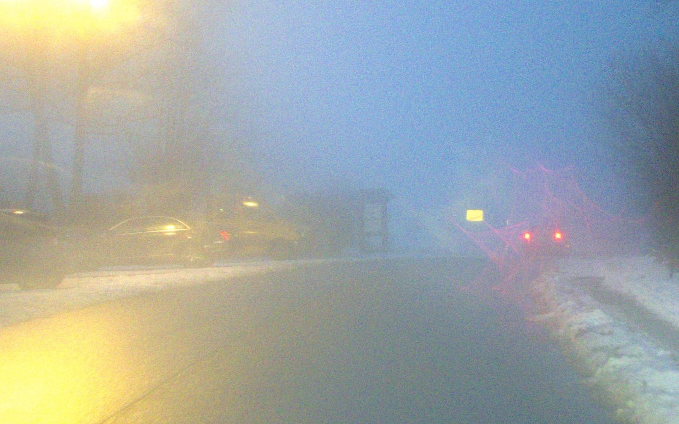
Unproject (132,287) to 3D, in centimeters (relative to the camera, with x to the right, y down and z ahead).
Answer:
(-350, 128, 2488)

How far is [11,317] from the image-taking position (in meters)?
18.7

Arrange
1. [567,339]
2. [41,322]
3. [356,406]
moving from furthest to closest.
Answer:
1. [41,322]
2. [567,339]
3. [356,406]

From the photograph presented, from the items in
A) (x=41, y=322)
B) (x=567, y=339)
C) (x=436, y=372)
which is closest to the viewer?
(x=436, y=372)

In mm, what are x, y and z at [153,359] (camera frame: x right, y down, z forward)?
(-1757, 1384, 13892)

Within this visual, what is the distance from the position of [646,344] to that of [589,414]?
3555 millimetres

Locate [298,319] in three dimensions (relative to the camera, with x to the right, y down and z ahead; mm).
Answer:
(-542, 1421, 19534)

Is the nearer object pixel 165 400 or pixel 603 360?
pixel 165 400

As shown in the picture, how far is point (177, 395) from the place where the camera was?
11.5 metres

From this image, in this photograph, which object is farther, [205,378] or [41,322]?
[41,322]

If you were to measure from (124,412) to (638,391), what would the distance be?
381 centimetres

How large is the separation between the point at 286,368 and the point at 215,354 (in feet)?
4.55

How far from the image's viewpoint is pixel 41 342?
15.9 metres

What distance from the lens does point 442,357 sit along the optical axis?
14.7 m

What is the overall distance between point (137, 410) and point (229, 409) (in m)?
0.67

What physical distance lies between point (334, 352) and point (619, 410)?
4.34 metres

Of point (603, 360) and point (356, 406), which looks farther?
point (603, 360)

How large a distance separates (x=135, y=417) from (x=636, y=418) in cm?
352

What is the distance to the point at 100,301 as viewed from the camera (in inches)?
880

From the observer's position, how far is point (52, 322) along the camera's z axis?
19.0m

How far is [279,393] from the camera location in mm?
11800

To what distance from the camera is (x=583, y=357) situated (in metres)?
14.4

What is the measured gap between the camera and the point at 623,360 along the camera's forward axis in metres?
13.0
